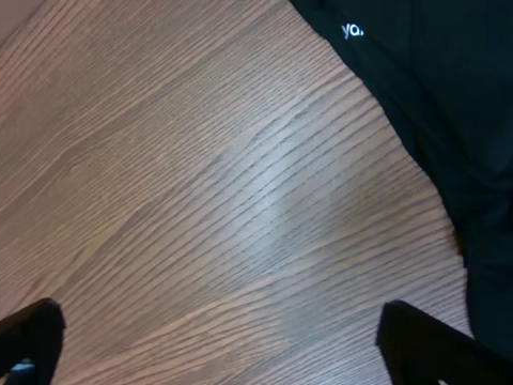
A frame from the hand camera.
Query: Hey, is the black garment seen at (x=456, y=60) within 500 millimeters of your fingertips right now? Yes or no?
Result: Yes
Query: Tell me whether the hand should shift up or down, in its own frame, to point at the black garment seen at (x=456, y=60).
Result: Up
